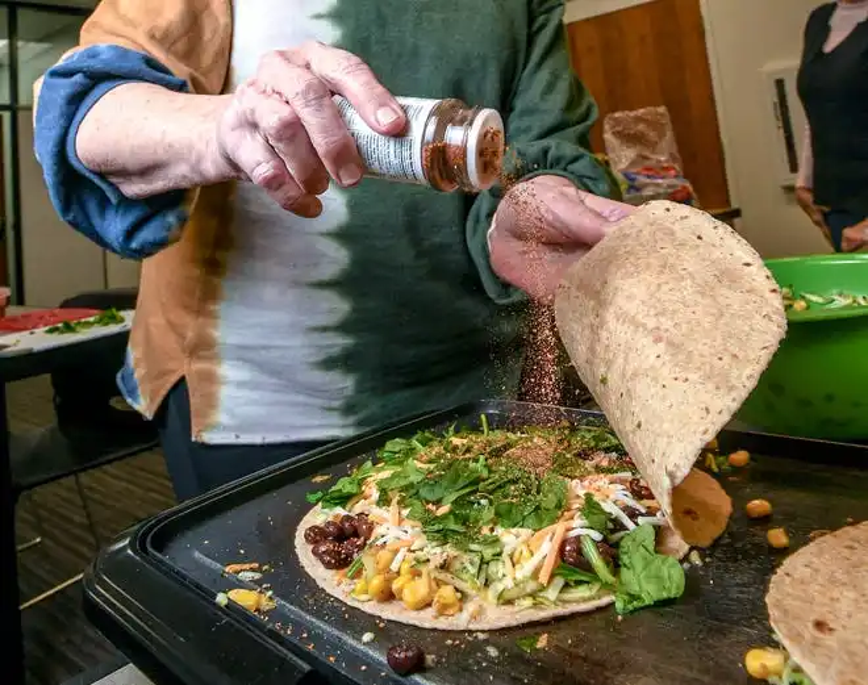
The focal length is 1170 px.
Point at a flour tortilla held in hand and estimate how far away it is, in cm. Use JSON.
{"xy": [671, 346], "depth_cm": 66.1}
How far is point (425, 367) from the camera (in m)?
0.894
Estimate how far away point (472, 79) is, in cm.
84.1
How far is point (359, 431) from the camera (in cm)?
88.4
